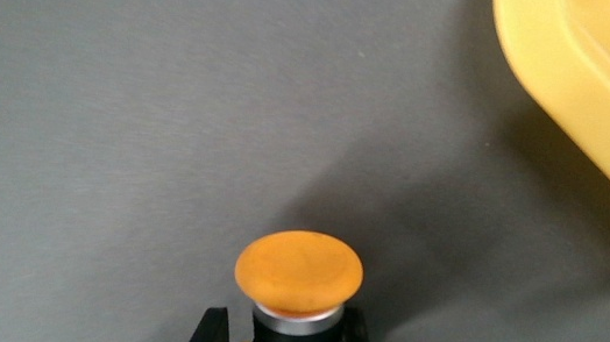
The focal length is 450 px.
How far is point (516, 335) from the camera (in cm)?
16.5
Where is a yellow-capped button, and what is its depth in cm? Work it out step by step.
Location: (298, 272)
Opposite edges: (235, 275), (363, 275)
Apparent size = 363 − 235 = 128 px
True size ≈ 3.8 cm
Distance = focal length × true size / apparent size = 450 × 3.8 / 128 = 13.4 cm
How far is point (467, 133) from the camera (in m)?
0.145
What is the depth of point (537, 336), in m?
0.164
